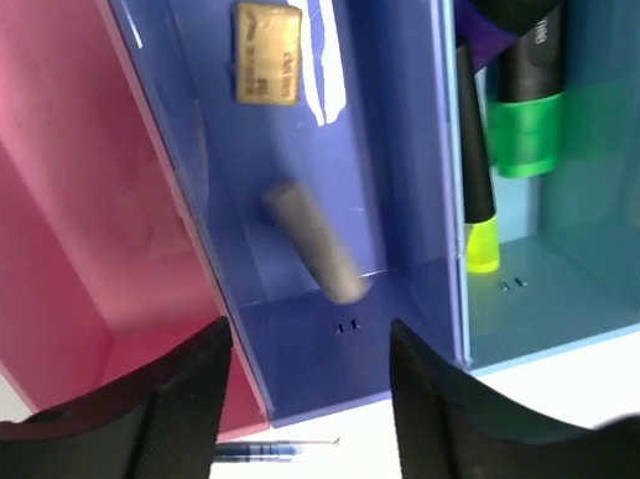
The forward offset of the beige eraser from the gripper's fingertips along the tool axis is 81 millimeters.
In the photo, the teal bin at (602, 217) is found to the right of the gripper.
The side of the gripper that the pink bin at (45, 178) is on is the left.
Lining my fingers up with the beige eraser takes a sideways move of 15 millimeters to the left.
